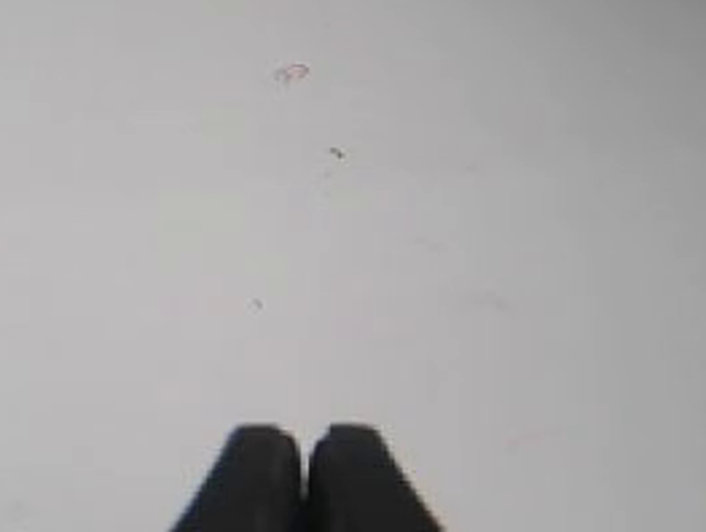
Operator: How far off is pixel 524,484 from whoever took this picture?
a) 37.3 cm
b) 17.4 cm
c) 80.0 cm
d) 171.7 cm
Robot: a)
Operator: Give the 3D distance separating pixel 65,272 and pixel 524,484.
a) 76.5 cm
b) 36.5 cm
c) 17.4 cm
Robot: c)
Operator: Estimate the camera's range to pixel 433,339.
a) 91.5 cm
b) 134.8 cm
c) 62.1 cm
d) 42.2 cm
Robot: d)
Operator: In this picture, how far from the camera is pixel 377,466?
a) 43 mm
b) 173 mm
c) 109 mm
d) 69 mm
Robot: c)
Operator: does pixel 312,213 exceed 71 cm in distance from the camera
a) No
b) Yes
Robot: a)
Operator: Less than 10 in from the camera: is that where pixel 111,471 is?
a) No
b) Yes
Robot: a)
